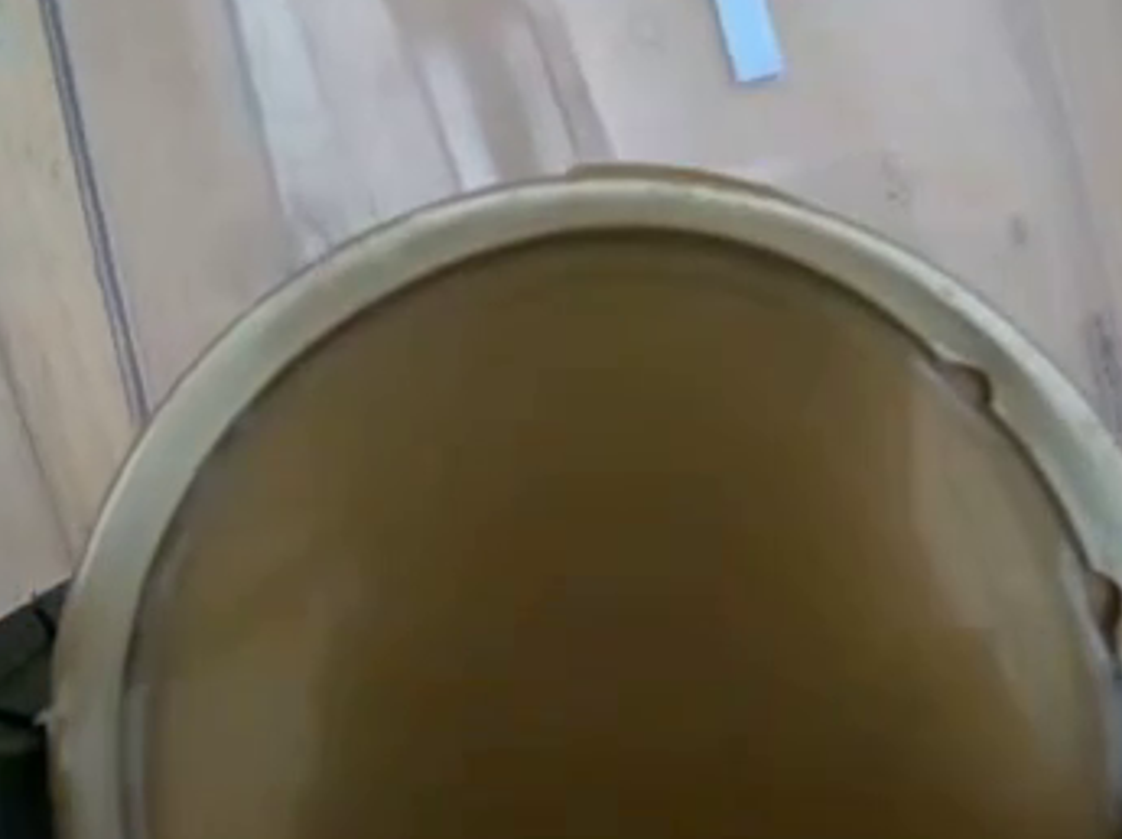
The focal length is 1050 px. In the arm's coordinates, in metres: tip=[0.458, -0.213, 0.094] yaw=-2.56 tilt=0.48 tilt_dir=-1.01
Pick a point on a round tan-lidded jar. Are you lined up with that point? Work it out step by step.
Round tan-lidded jar: pixel (626, 570)
Going straight down, the gripper lands at: (567, 512)
Gap right in the image: about -0.003 m
Gap up in the image: about -0.001 m
Image right, in the arm's axes = (cos(yaw), sin(yaw)) = (cos(-2.56), sin(-2.56)) = (-0.836, -0.549)
Image up, in the arm's axes = (-sin(yaw), cos(yaw)) = (0.549, -0.836)
Move = gap right * image right + gap up * image up = -0.003 * (-0.836, -0.549) + (-0.001) * (0.549, -0.836) = (0.002, 0.002) m
New position = tip + move = (0.458, -0.213) + (0.002, 0.002) = (0.460, -0.211) m
Length of the move = sqrt(0.002^2 + 0.002^2) = 0.003 m
Lined up (within 0.02 m)? 0.003 < 0.02, so yes
